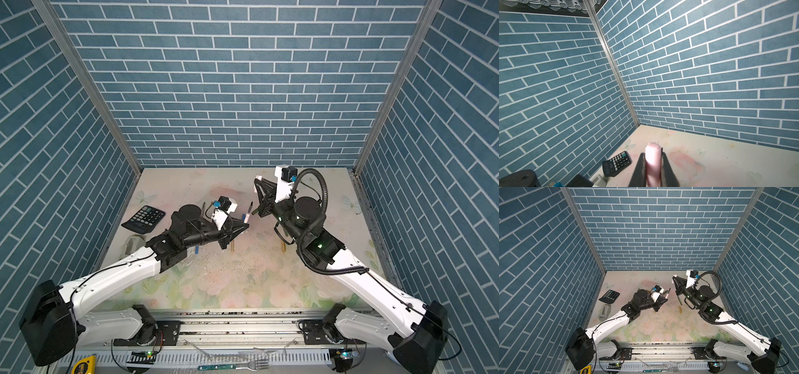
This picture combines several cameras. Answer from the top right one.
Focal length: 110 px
please estimate depth for the pale pink pen cap at pixel (652, 159)
In centimeters, please. Round it.
Answer:
approximately 8cm
how far is the pale pink pen cap at pixel (652, 159) from the spot at (546, 138) in real life
In centimeters, please. Round it.
Answer:
approximately 69cm
Of the spot at (730, 74) and the spot at (551, 43), which lies nearer to the camera?
Answer:
the spot at (730, 74)
I'd like the distance from the camera to the spot at (567, 14). In centimeters, please. Round it.
Answer:
approximately 60cm
What is the depth separation between the spot at (585, 119) and the spot at (616, 148), the farther of the two? In centimeters, please. Round it.
Answer:
approximately 16cm
The spot at (692, 142) — depth? In centimeters, please. Round it.
Answer:
approximately 60cm
